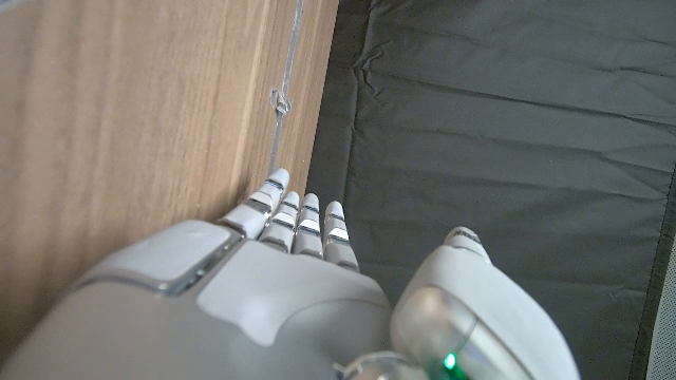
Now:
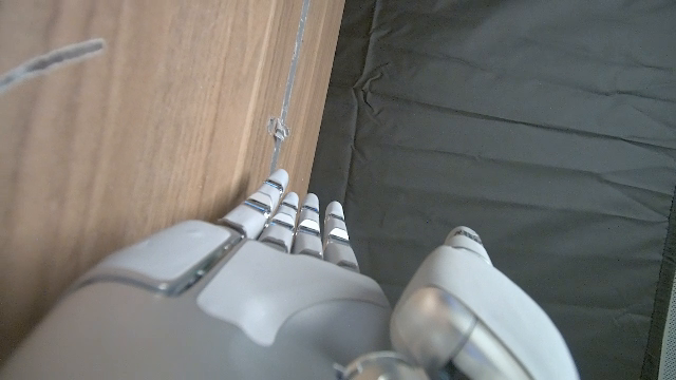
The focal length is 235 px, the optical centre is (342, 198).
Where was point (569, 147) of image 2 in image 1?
[571, 125]
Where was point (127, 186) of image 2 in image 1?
[133, 138]
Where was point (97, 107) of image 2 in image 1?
[99, 44]
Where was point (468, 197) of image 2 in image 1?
[469, 178]
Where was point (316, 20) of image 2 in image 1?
out of view
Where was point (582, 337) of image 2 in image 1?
[579, 313]
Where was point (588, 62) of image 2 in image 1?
[593, 38]
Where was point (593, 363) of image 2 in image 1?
[589, 338]
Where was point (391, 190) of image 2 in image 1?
[392, 172]
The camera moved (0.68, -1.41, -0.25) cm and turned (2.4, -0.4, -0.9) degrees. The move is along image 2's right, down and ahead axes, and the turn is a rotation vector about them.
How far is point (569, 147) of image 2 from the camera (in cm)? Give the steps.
In image 1: (571, 125)
Lens distortion: small
Without the rotation = (571, 125) rotated by (-2.4, 0.4, 0.9) degrees = (573, 139)
Disparity in y = 139 − 147 = -8 px, too small to triangulate
Estimated depth ≈ 52.8 cm
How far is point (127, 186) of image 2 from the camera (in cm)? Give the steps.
In image 1: (133, 138)
Lens distortion: small
Without the rotation = (133, 138) rotated by (-2.4, 0.4, 0.9) degrees = (139, 146)
Disparity in y = 146 − 186 = -40 px
Pixels from centre = 146 − 198 = -52 px
Depth = (focal length × move down − pixels from centre × move ahead) / disparity = (235 × (-1.41) − (-52) × (-0.25)) / (-40) = (-331.35 − 13) / (-40) = -344.35 / (-40) = 8.6 cm
